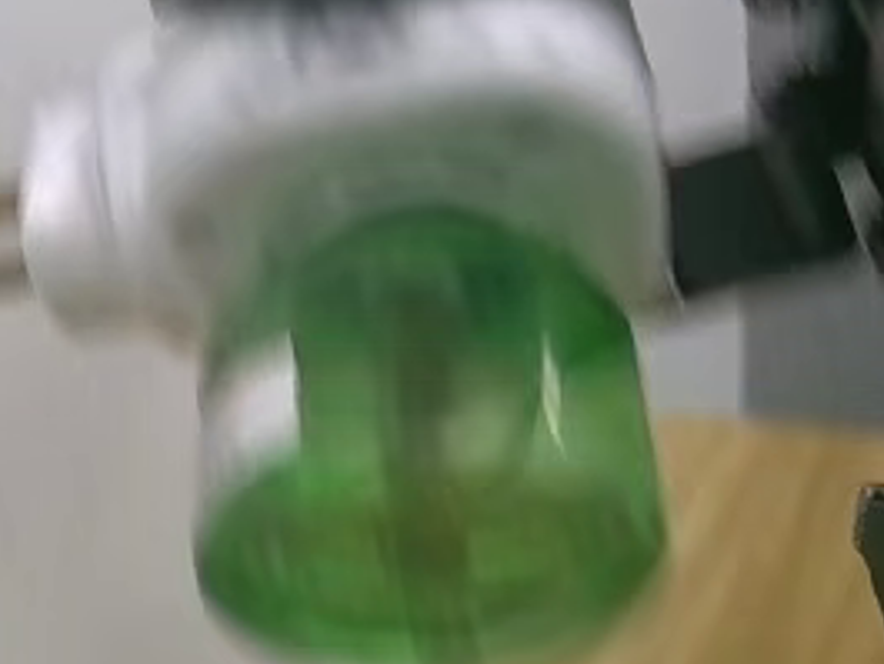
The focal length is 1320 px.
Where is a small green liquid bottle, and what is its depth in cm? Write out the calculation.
Pixel: (431, 468)
Edge pixels: (205, 447), (652, 447)
Size in pixels = 652 - 205 = 447 px
Real size ≈ 4.1 cm
Distance from the camera = focal length * real size / size in pixels = 1320 * 4.1 / 447 = 12.1 cm
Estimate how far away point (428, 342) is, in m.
0.120
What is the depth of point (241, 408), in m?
0.121
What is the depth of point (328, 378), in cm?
11.9
